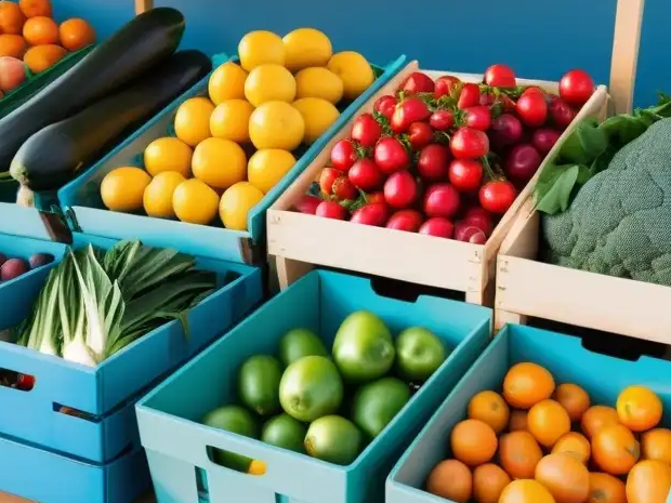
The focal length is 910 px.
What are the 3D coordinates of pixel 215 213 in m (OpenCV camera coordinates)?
(-0.27, -0.09, 2.09)

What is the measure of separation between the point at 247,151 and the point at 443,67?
2.02 meters

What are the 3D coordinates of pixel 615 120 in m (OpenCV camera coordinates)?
(0.59, -0.28, 1.93)

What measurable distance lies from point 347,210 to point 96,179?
0.65 metres

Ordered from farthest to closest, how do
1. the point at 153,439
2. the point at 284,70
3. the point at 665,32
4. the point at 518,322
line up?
1. the point at 665,32
2. the point at 284,70
3. the point at 518,322
4. the point at 153,439

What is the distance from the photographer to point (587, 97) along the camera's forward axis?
6.84 feet

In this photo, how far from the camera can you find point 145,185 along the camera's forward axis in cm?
213

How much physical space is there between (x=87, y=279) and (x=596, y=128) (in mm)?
1085

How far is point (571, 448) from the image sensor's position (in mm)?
1423

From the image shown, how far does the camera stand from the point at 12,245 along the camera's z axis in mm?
2160

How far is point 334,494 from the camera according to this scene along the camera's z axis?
1.27 metres

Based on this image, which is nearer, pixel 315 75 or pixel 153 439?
pixel 153 439

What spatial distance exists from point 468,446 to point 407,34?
116 inches

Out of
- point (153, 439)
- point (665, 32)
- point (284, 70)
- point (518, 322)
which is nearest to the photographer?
point (153, 439)

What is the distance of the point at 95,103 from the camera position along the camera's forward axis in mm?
2393

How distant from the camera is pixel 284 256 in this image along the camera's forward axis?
1.89 m

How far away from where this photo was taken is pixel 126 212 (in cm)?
212

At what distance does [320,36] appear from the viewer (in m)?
2.34

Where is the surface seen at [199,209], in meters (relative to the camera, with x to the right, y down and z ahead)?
(-0.30, -0.09, 2.02)

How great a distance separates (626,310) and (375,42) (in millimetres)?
2804

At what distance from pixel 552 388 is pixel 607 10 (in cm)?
254

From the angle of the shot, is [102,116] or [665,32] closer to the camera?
[102,116]

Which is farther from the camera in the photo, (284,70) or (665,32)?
(665,32)
